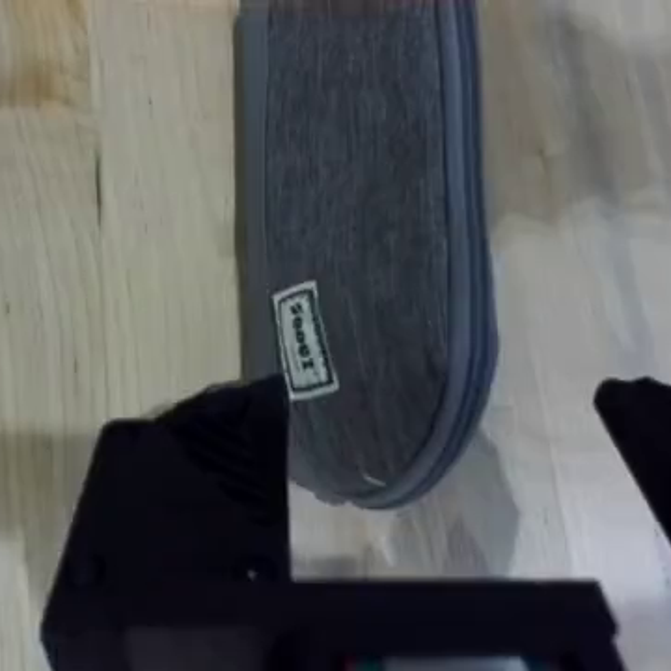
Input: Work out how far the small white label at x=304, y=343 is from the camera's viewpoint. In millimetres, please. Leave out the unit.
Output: 225
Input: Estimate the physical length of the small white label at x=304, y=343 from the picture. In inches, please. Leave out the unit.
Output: 1.5
